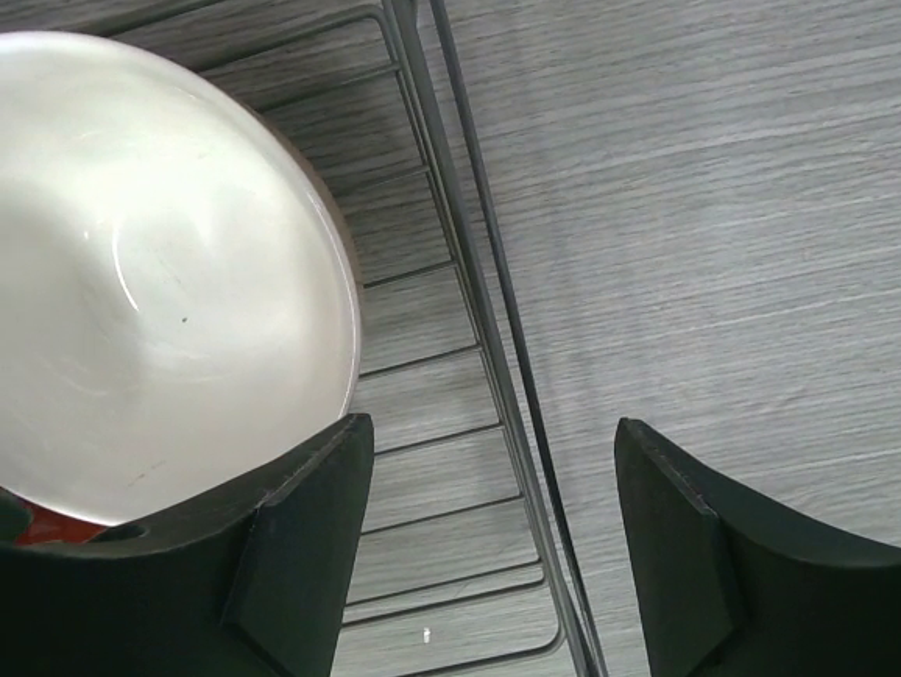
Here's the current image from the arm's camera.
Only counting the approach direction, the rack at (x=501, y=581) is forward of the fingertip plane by 1.5cm.
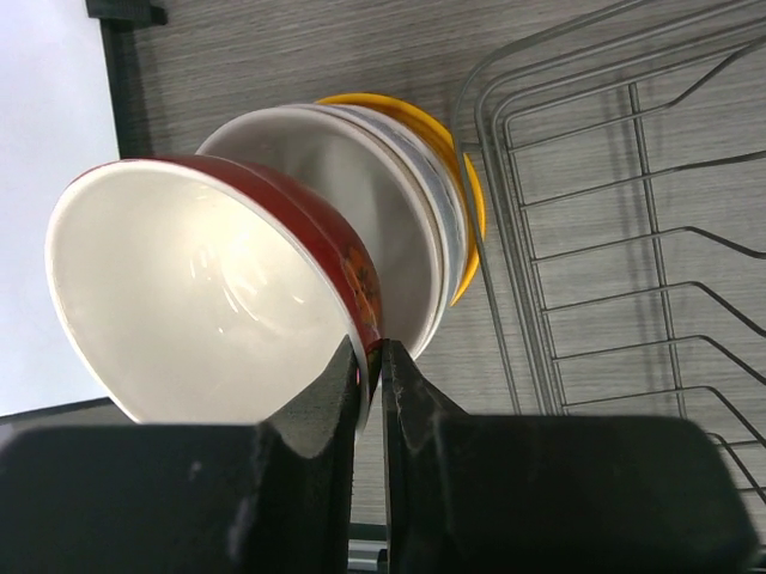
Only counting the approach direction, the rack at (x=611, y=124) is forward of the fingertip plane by 14.0cm.
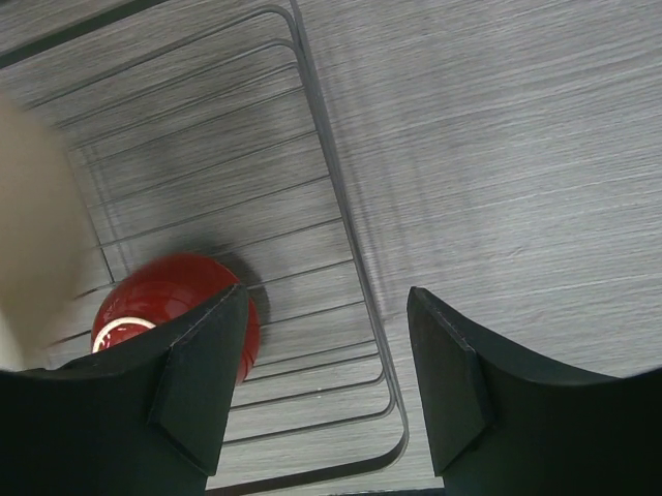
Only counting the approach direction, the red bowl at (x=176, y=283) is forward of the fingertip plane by 6.0cm.
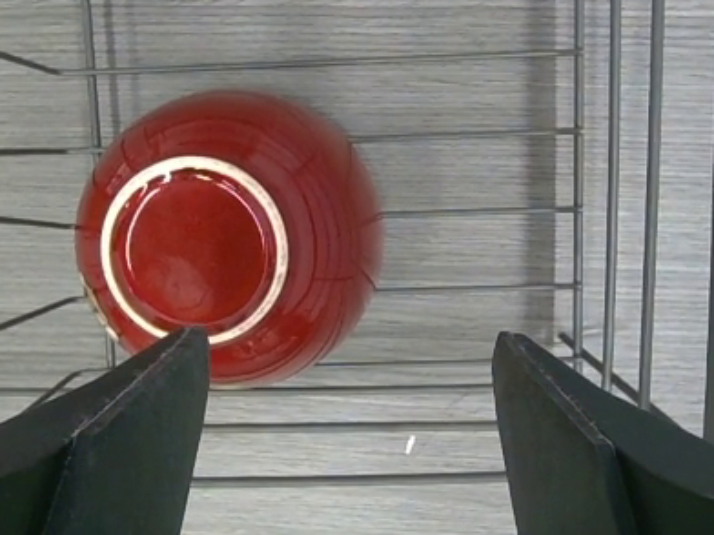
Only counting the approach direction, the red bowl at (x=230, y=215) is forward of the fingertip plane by 6.9cm.
